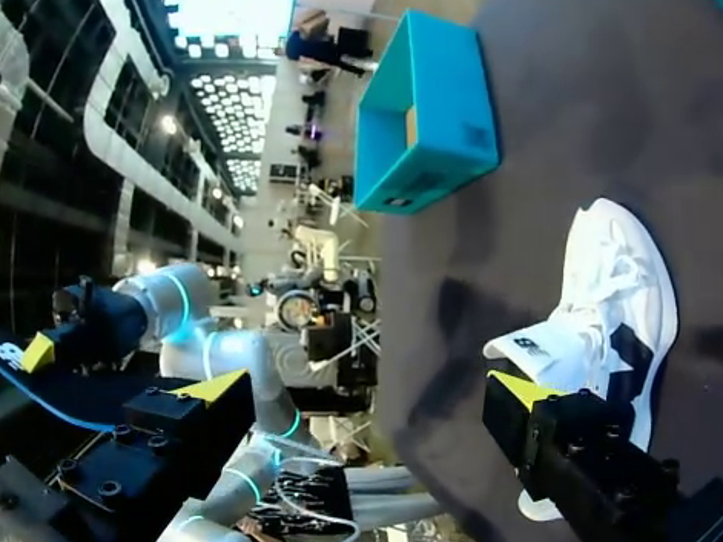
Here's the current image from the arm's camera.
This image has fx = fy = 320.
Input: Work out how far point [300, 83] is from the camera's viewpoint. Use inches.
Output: Looks like 218.9 in.
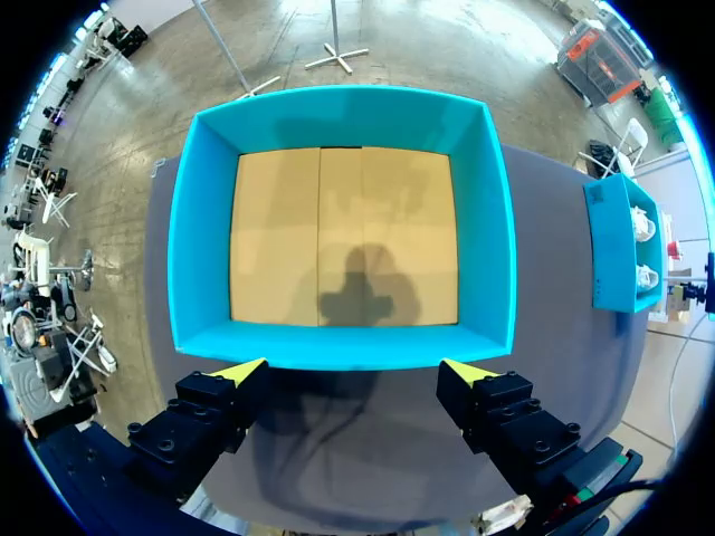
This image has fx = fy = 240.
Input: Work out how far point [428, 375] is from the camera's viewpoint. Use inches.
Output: Looks like 13.5 in.
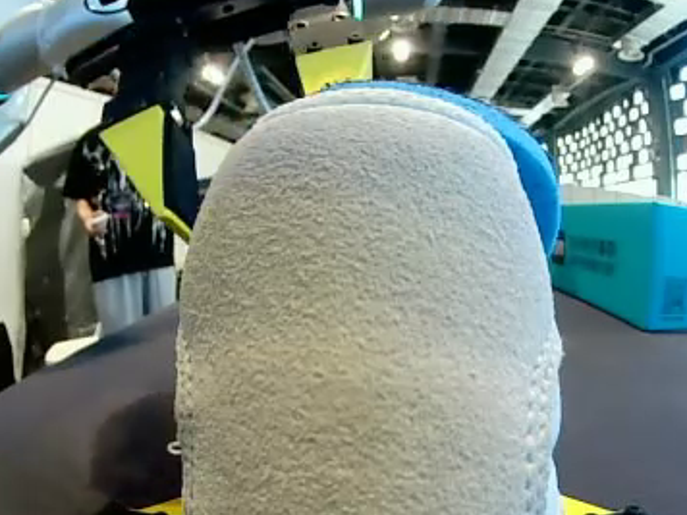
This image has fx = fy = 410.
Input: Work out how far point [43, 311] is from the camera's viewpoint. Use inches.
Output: Looks like 89.7 in.
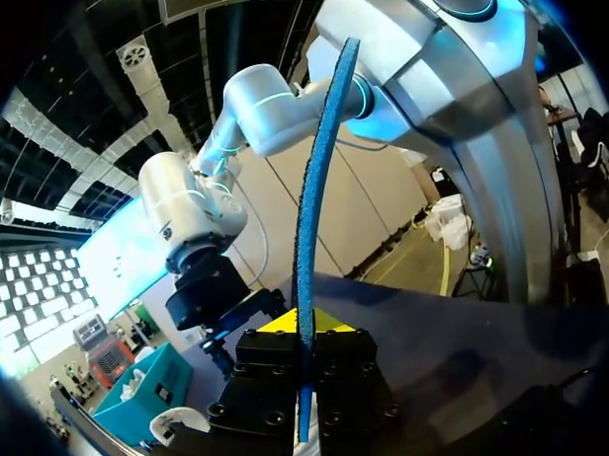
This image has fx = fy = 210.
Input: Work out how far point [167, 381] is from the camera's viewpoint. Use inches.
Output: Looks like 15.0 in.
